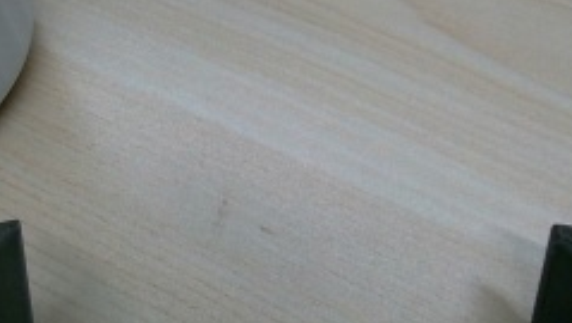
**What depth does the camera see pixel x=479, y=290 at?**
about 4.1 inches

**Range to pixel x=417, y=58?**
about 5.3 inches

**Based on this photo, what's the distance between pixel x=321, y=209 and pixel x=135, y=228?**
about 1.5 inches

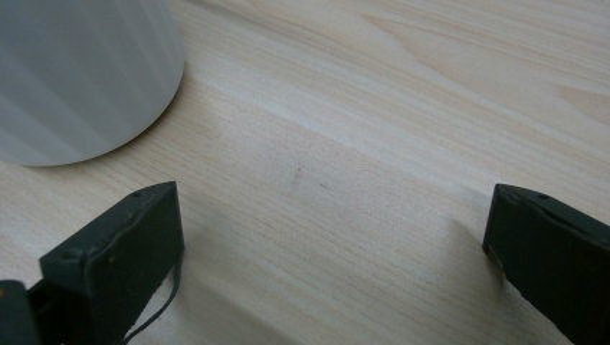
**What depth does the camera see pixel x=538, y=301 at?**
about 2.7 inches

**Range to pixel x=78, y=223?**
about 4.1 inches

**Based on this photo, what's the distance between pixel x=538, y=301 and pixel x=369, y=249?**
about 1.7 inches

